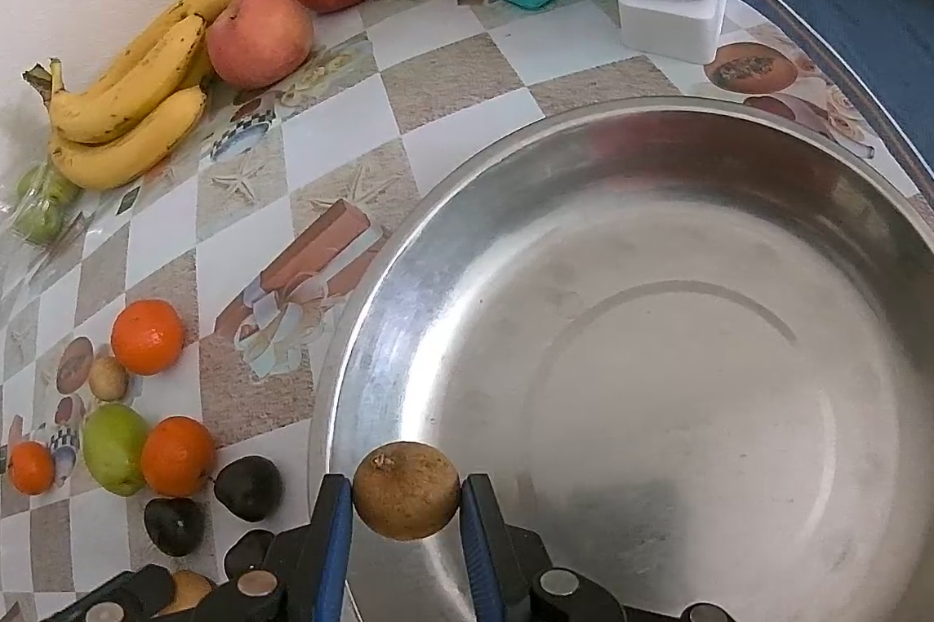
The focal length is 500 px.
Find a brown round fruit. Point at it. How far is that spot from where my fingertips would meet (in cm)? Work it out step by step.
Where the fingertips would meet: at (404, 498), depth ≈ 12.9 cm
Brown round fruit: at (404, 483), depth ≈ 11.4 cm
Forward = object depth - fingertip depth = 11.4 - 12.9 = -1.5 cm
Right of the fingertips ≈ 0.0 cm
Down from the fingertips ≈ -0.8 cm
Distance = √(forward² + right² + down²) = √((-1.5)² + 0.0² + (-0.8)²) = 1.7 cm
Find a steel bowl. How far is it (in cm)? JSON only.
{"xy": [704, 350], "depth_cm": 14.7}
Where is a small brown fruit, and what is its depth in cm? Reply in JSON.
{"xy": [109, 379], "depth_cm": 24.8}
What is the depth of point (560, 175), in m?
0.167
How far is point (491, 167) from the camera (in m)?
0.165
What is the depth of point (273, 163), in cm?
26.3
